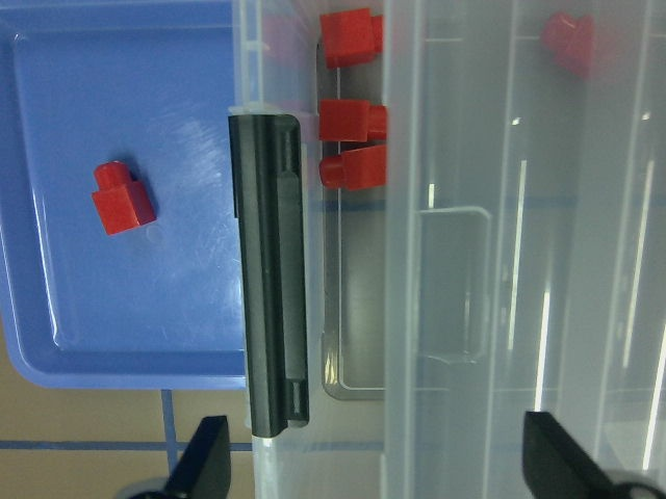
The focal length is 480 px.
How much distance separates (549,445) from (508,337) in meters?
0.325

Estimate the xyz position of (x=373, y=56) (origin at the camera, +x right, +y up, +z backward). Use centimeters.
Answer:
(2.8, 14.8, -36.7)

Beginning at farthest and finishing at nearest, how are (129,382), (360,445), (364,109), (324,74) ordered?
(360,445) > (129,382) > (324,74) > (364,109)

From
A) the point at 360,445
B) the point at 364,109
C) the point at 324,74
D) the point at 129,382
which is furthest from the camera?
the point at 360,445

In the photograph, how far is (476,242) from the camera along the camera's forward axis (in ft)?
1.366

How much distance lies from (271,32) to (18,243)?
30.9 centimetres

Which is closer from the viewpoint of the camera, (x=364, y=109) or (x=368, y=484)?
(x=364, y=109)

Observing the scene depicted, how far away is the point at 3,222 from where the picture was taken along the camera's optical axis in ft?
1.309

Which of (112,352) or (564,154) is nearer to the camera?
(564,154)

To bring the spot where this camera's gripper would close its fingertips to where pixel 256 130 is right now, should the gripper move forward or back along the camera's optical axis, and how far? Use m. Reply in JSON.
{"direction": "forward", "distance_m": 0.072}

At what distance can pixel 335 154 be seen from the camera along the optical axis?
15.15 inches

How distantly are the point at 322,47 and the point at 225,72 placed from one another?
8.1cm

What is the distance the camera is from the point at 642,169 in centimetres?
39.8

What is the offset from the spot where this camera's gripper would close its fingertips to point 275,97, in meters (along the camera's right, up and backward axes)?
(-0.044, 0.139, -0.096)

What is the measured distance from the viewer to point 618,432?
1.478 feet

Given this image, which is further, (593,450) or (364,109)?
(593,450)

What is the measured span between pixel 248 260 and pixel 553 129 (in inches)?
11.27

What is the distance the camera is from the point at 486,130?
1.296 ft

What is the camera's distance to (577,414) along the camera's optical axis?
44.9 centimetres

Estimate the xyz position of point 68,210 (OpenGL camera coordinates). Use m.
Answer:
(-0.235, 0.036, -0.424)

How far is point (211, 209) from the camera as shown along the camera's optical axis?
0.418m

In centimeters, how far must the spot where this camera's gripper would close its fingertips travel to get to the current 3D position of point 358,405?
30.6

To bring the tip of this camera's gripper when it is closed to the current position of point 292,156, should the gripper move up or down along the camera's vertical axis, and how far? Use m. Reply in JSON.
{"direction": "up", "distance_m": 0.105}

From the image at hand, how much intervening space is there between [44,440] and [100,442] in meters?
0.057

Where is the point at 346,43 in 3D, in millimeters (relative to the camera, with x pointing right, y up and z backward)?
(7, 152, -352)

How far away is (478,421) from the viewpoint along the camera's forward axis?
45.3cm

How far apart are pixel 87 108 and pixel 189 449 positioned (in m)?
0.369
